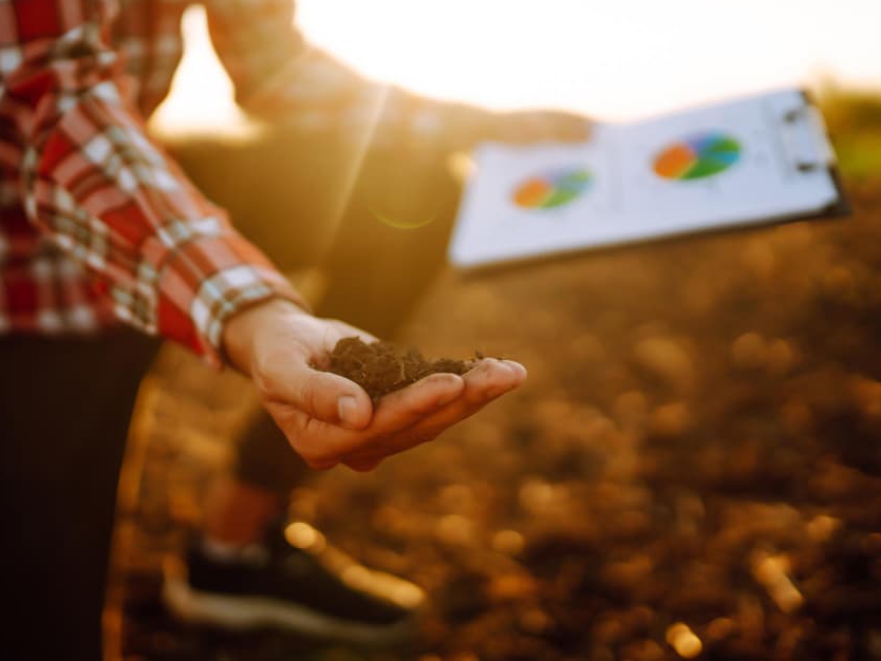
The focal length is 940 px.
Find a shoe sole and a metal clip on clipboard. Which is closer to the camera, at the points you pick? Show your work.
Shoe sole: at (273, 617), depth ≈ 91.6 cm
Metal clip on clipboard: at (807, 139), depth ≈ 79.4 cm
Depths: 79.4 < 91.6
Answer: metal clip on clipboard
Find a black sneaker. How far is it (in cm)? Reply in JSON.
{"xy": [292, 590], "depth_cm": 91.8}
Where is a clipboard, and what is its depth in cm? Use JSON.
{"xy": [649, 181], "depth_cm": 85.5}
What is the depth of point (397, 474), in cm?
115.8
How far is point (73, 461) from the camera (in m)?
0.695
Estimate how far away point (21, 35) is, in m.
0.591
